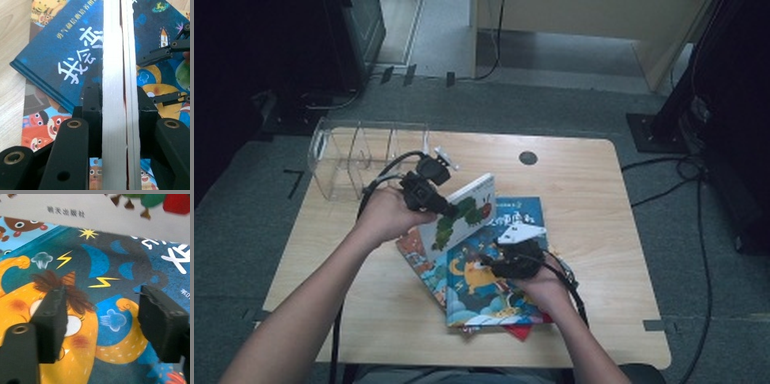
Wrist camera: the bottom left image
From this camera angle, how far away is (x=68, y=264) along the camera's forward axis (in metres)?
0.13

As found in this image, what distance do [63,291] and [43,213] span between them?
2.64 inches

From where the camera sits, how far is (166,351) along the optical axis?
7.0 cm

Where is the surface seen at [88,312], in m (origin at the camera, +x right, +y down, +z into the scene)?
(-0.004, 0.015, 0.112)

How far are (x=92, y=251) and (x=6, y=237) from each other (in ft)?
0.28

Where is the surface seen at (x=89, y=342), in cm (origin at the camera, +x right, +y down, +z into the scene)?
(-0.4, 3.2, 10.2)

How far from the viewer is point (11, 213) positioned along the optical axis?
0.409 ft

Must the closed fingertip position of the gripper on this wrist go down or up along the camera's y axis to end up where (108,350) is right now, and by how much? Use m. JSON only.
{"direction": "down", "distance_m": 0.027}

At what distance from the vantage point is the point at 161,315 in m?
0.07

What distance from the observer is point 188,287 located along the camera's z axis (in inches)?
4.87

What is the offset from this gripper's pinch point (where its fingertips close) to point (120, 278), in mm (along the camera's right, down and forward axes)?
(14, -16, 14)

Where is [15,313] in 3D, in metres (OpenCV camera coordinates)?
(-0.052, 0.016, 0.110)

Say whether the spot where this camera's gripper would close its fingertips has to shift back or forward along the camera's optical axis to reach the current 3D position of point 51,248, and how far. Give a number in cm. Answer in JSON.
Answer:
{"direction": "forward", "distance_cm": 2.8}

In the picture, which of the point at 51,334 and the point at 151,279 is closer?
the point at 51,334

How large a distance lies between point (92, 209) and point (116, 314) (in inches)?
2.78

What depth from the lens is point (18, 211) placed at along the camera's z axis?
0.402ft

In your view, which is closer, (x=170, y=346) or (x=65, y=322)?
(x=170, y=346)

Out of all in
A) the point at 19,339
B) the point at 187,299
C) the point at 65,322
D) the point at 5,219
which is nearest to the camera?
the point at 19,339

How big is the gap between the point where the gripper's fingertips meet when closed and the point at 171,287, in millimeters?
51

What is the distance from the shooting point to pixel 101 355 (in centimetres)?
9.8

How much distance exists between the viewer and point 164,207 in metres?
0.10

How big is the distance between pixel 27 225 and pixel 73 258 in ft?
0.23

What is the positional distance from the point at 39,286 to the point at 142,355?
81 mm

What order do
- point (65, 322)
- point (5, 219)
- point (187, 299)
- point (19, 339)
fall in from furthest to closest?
point (5, 219) → point (187, 299) → point (65, 322) → point (19, 339)

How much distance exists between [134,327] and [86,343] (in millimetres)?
31

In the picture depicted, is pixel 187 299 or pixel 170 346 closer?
pixel 170 346

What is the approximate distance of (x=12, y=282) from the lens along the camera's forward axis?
122 millimetres
